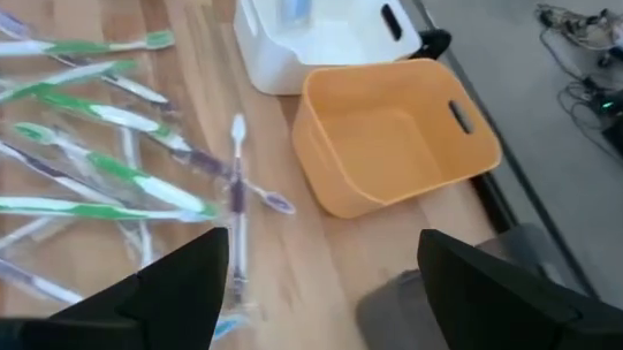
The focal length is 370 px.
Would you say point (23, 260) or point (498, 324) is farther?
point (23, 260)

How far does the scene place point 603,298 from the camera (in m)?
1.757

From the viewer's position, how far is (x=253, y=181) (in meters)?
0.370

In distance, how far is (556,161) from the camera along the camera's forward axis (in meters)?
2.140

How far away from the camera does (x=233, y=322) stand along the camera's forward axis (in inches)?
11.31

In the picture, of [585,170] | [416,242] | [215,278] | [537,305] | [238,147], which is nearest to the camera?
[537,305]

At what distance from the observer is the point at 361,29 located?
519 mm

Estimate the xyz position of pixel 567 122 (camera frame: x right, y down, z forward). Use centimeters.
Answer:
(156.5, -32.1, 237.7)

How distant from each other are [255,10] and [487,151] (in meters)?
0.291

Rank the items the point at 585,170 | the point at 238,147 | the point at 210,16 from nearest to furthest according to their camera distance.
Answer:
the point at 238,147, the point at 210,16, the point at 585,170

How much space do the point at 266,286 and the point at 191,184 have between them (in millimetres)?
115

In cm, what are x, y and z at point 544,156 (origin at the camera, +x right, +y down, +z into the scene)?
(128.0, -10.4, 213.0)

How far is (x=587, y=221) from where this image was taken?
1.989 m

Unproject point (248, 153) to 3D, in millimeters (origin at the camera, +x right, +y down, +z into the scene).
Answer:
(-66, -22, 383)

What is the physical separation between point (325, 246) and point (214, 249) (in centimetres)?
28.4

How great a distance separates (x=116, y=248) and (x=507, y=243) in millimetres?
362

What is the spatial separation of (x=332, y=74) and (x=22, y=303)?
0.322 m

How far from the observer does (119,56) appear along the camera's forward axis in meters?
0.378

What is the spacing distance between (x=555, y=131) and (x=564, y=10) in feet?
4.899

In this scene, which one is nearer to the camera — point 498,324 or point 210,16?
point 498,324

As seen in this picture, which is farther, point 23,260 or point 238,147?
point 238,147

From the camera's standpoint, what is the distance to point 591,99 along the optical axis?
262.6cm

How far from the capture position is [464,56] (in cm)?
232.8
